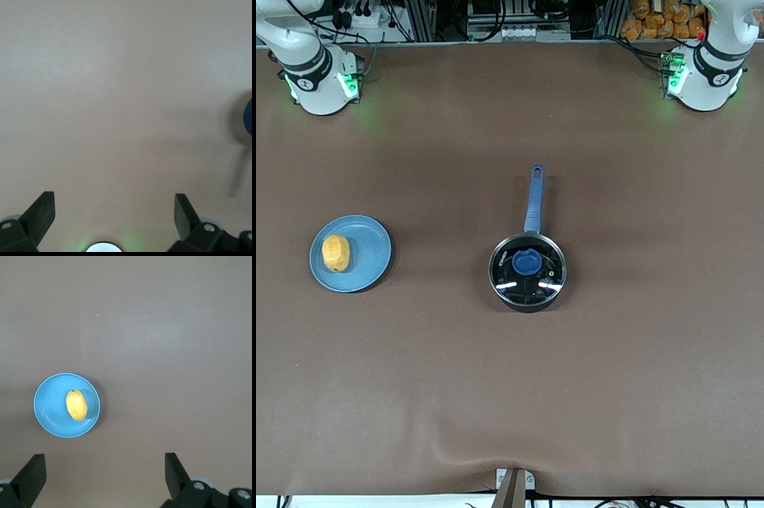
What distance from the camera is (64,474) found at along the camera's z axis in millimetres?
644

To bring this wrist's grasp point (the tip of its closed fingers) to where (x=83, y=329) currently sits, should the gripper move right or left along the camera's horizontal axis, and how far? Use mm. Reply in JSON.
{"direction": "left", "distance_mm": 107}

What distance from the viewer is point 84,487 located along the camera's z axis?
25.66 inches

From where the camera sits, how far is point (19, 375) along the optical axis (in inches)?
23.56

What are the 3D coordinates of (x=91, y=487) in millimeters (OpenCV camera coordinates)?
(-112, 345, 653)

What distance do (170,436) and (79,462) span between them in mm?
301

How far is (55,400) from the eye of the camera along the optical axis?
23.89 inches

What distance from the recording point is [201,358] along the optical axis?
614 mm

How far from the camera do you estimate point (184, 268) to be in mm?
579

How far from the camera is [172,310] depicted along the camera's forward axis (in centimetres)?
59.2

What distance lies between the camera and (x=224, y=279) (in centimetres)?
58.7

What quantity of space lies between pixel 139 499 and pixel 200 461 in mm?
233

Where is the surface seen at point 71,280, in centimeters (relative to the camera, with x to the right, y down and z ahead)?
(-15.6, -28.9, 56.9)

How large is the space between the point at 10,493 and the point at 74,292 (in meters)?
0.576

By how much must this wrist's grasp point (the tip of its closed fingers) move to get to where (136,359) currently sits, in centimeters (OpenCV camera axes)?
(4.7, -12.8, 44.4)

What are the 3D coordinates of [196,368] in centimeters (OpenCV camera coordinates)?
(21.1, -4.0, 61.7)

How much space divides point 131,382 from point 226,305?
35.6 centimetres

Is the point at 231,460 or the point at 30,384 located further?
the point at 231,460

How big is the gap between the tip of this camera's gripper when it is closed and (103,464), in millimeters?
524

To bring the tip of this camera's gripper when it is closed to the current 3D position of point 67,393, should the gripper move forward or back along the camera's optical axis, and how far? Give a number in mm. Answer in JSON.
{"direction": "forward", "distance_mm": 443}

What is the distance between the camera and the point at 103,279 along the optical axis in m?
0.573

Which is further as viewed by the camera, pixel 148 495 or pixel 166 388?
pixel 148 495

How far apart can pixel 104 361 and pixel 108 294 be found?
0.631 feet

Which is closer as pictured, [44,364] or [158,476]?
[44,364]

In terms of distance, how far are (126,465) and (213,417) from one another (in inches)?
12.25
